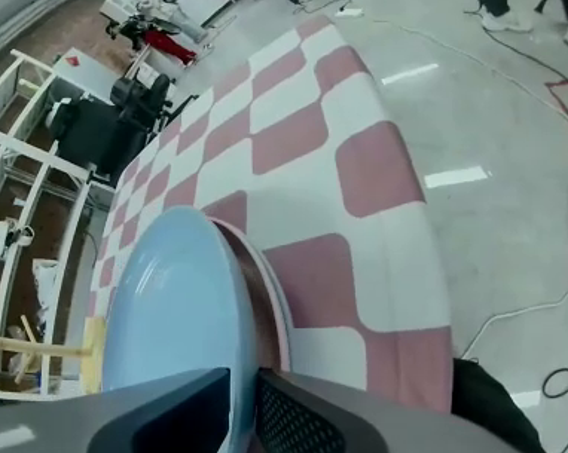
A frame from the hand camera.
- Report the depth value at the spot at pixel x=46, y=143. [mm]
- 1626 millimeters
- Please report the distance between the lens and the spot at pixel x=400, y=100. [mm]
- 943 millimeters
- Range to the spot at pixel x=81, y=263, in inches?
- 69.9 inches
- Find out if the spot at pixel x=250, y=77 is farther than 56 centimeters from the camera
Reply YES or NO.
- NO
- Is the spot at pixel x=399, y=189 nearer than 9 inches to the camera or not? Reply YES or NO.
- YES
